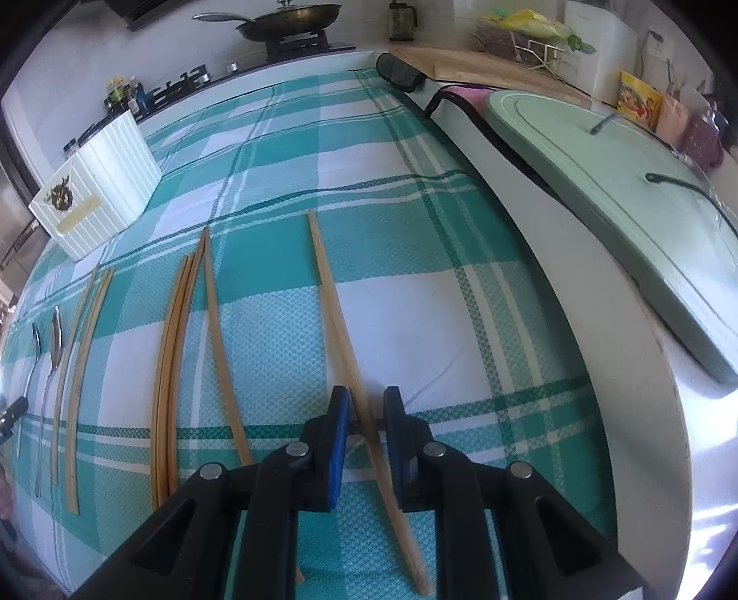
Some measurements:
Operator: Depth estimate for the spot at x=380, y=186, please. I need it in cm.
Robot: 20.0
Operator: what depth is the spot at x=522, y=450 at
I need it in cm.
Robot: 10.1
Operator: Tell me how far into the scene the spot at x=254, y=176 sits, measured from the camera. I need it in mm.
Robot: 235
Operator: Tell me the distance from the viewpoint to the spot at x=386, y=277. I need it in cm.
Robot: 15.7
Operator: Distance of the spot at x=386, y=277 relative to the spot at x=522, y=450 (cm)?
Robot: 11.4
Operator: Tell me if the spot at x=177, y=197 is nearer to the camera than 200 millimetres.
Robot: No
